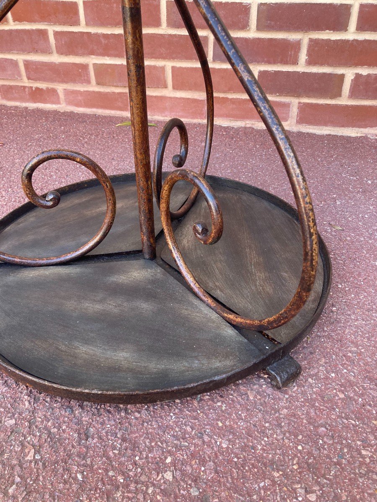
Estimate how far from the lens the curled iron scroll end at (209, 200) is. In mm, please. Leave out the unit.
1007
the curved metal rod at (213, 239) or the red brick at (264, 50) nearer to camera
curved metal rod
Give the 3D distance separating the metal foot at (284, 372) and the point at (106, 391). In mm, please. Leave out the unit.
271
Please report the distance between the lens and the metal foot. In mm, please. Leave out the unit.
1021
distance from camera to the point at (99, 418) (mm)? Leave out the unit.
989
